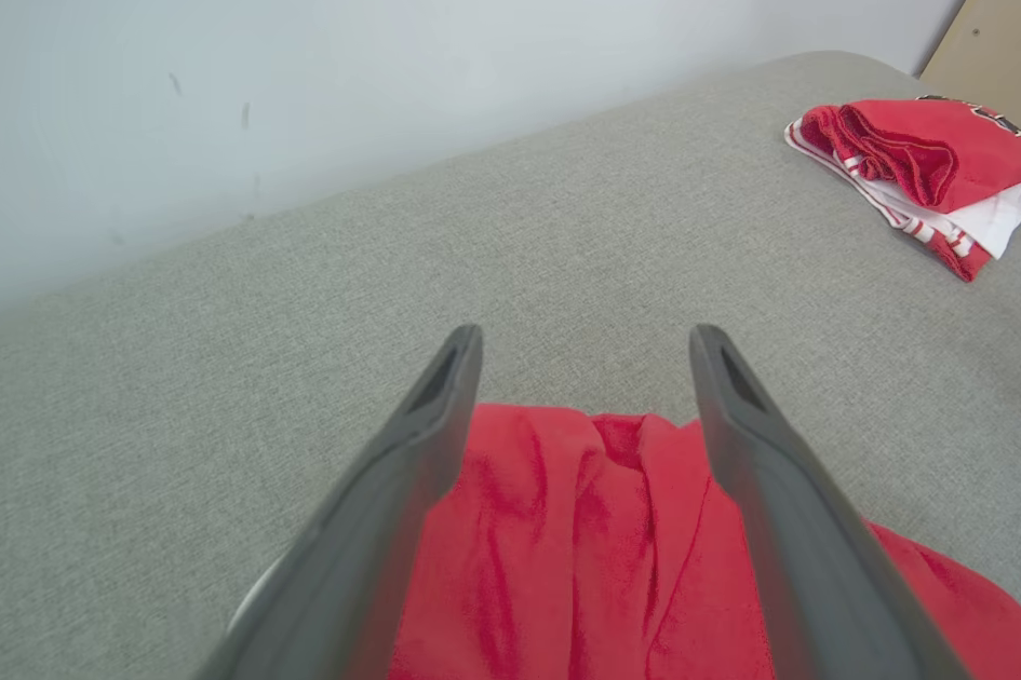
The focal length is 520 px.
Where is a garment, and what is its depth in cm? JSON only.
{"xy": [935, 157], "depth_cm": 35.4}
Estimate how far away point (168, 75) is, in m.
0.325
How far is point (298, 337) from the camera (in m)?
0.257
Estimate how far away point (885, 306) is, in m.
0.314
